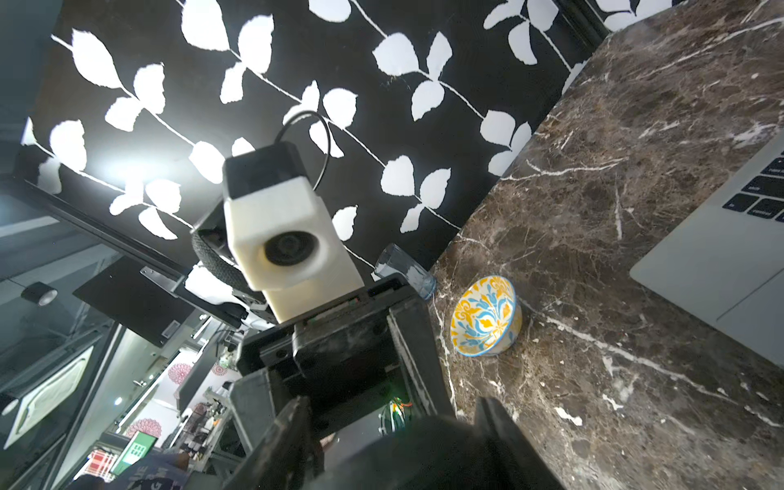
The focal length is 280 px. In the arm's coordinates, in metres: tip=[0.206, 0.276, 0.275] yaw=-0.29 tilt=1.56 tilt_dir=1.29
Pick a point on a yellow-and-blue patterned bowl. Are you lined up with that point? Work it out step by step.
Yellow-and-blue patterned bowl: at (486, 317)
Spot straight below the gripper: below the image
Offset right in the image ≈ -0.059 m
Offset up in the image ≈ 0.277 m
Image right, in the arm's axes = (cos(yaw), sin(yaw)) = (cos(-0.29), sin(-0.29)) = (0.958, -0.286)
Image up, in the arm's axes = (-sin(yaw), cos(yaw)) = (0.286, 0.958)
Move = offset right × image right + offset up × image up = -0.059 × (0.958, -0.286) + 0.277 × (0.286, 0.958) = (0.023, 0.282) m
New position = tip + move = (0.206, 0.276) + (0.023, 0.282) = (0.229, 0.558) m
Distance to move = √(0.023² + 0.282²) = 0.283 m
Lined up (within 0.02 m)? 0.283 ≥ 0.02, so no
